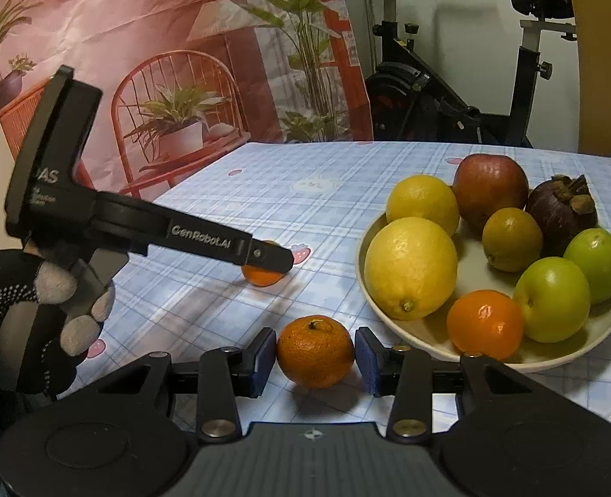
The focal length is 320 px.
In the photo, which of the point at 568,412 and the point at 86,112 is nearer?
the point at 568,412

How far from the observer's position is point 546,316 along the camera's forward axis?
12.5 cm

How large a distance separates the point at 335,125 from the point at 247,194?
83.9cm

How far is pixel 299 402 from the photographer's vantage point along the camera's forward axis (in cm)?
16.5

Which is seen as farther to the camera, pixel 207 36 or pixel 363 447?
pixel 207 36

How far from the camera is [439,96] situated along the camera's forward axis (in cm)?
99.3

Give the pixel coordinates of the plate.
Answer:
[432, 336]

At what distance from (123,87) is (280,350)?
0.954m

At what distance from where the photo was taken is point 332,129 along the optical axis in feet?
3.788

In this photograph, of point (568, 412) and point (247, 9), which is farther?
point (247, 9)

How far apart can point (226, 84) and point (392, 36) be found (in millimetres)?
654

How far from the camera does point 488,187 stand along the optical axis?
202 mm

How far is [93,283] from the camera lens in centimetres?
15.6

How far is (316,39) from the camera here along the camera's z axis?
97.8 centimetres

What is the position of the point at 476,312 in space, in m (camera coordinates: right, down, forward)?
(0.084, 0.031, 0.142)

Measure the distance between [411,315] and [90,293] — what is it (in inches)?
7.06

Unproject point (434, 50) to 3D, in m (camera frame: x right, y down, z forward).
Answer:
(0.565, -0.880, 1.163)

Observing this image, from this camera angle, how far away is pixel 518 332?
5.09 inches
